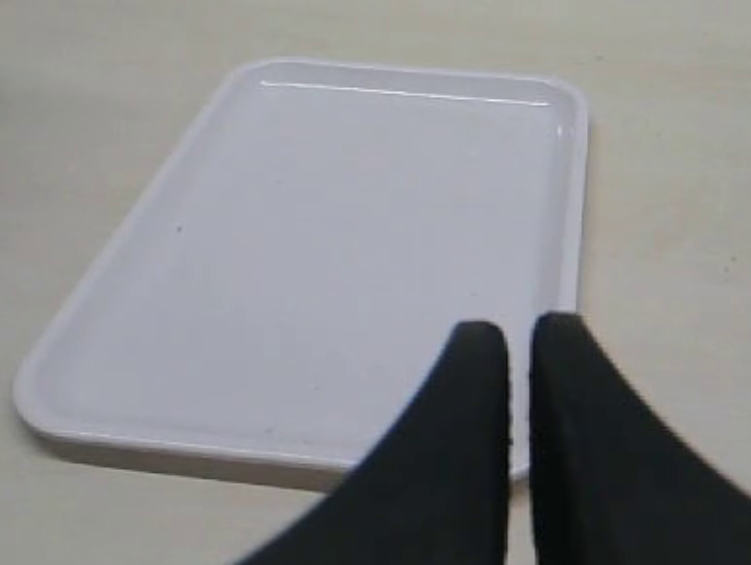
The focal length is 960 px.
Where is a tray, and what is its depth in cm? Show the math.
Position in the image: (341, 211)
Edge pixels: (103, 248), (577, 285)
Size in pixels = √((577 − 103)² + (285 − 248)²) = 475 px
Physical size ≈ 20.1 cm
Depth = focal length × physical size ÷ size in pixels = 960 × 20.1 ÷ 475 = 40.6 cm
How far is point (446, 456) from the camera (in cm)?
8.1
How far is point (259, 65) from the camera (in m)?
0.540
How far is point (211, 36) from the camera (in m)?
0.589
